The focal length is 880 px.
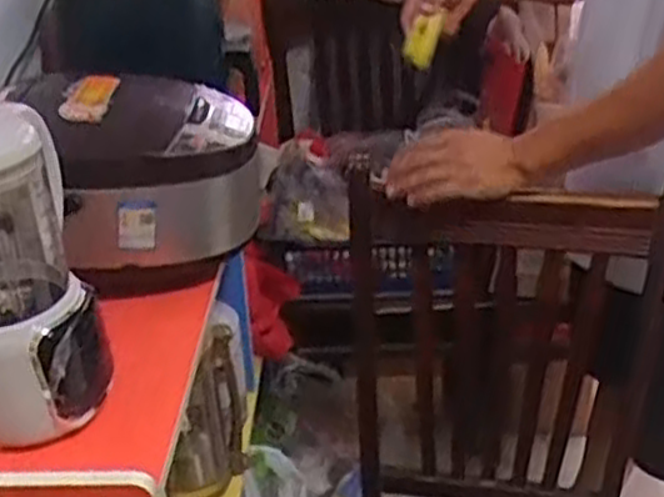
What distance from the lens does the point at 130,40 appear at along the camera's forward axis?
4.574 ft

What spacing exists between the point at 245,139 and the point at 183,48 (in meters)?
0.38

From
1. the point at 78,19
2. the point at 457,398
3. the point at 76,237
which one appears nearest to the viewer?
the point at 76,237

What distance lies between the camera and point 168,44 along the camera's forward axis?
138.1 cm

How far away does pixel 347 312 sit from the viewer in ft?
5.25

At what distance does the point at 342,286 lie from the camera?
64.69 inches

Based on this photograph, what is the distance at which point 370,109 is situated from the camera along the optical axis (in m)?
1.86

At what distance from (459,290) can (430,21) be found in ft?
1.62

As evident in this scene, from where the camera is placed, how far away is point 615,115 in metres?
0.93

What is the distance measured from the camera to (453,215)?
1.07 m

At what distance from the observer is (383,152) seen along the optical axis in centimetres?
183.3

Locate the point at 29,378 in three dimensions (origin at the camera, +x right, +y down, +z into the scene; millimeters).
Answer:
(-288, 125, 842)

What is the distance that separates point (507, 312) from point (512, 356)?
12.1 cm

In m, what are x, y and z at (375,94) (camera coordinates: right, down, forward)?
(0.091, -0.321, 1.833)

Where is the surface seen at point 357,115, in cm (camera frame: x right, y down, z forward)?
(5.3, -28.4, 188.2)

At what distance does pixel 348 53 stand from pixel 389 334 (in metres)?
0.60

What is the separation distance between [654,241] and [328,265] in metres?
0.69

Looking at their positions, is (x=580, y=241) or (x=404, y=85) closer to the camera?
(x=580, y=241)

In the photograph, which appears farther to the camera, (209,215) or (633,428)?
(633,428)

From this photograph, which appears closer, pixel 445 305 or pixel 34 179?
pixel 34 179

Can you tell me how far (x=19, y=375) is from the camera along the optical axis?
83.9 centimetres

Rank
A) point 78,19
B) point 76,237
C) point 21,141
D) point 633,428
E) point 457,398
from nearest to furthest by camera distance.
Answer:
point 21,141 < point 76,237 < point 633,428 < point 78,19 < point 457,398

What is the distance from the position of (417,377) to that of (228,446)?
1.692 ft
